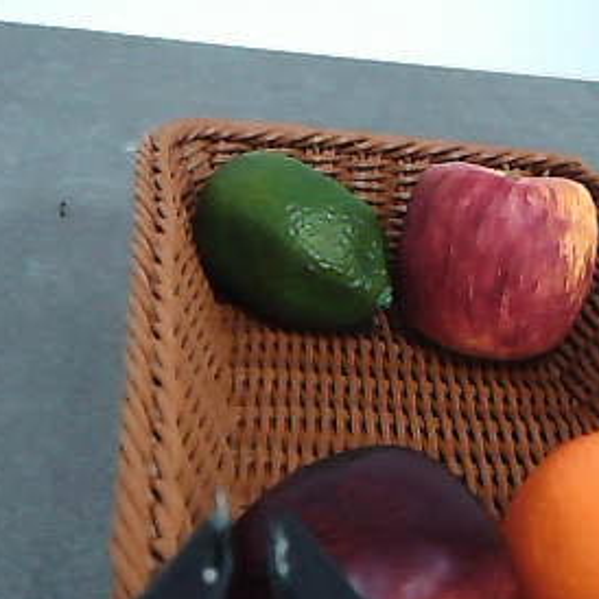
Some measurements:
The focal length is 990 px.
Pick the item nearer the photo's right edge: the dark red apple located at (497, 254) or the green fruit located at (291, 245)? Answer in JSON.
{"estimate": "the dark red apple"}
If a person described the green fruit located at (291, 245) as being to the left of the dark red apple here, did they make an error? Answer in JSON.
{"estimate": "no"}
